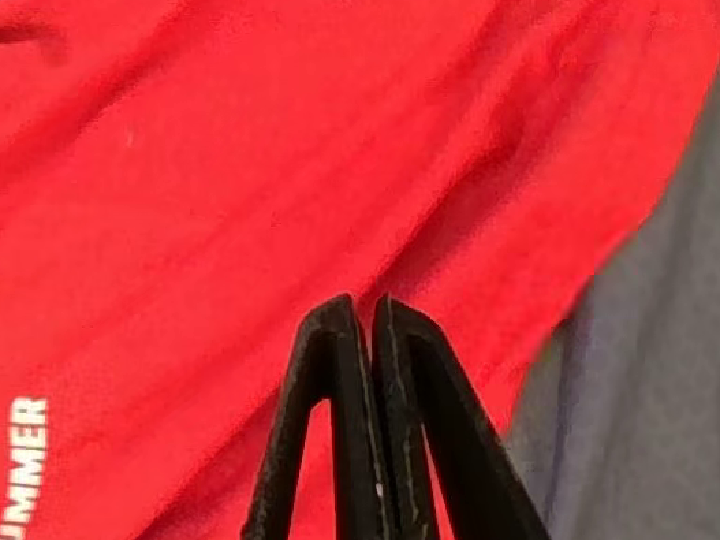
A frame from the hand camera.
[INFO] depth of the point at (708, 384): 28.9 centimeters
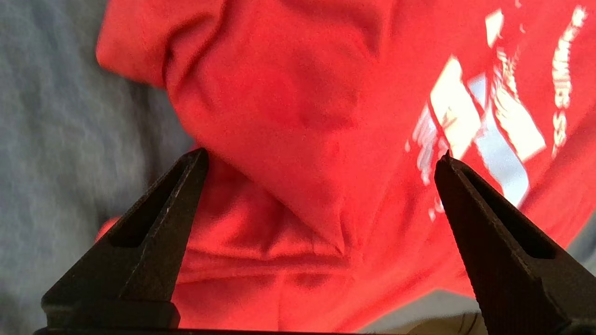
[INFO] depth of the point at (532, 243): 7.6 centimeters
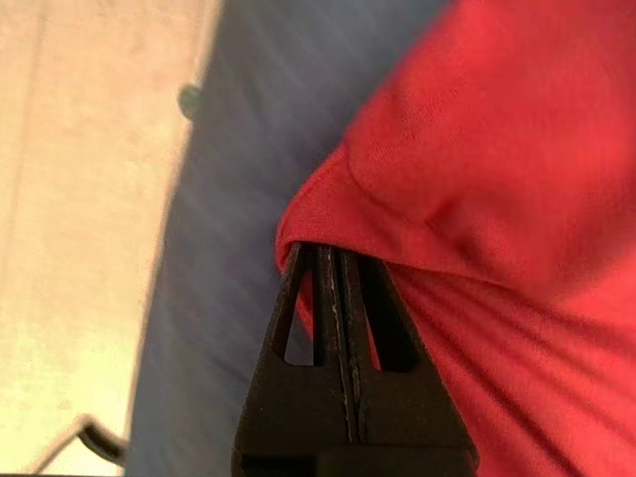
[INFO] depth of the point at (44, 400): 66.8 centimeters
